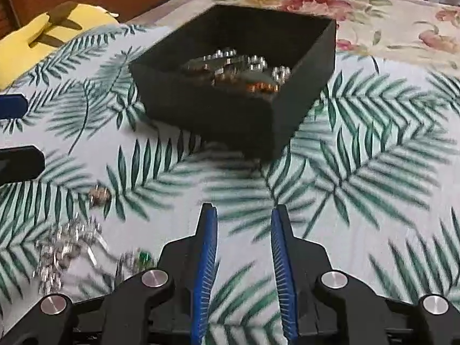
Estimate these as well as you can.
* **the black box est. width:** 5.9 inches
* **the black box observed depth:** 8.4 inches
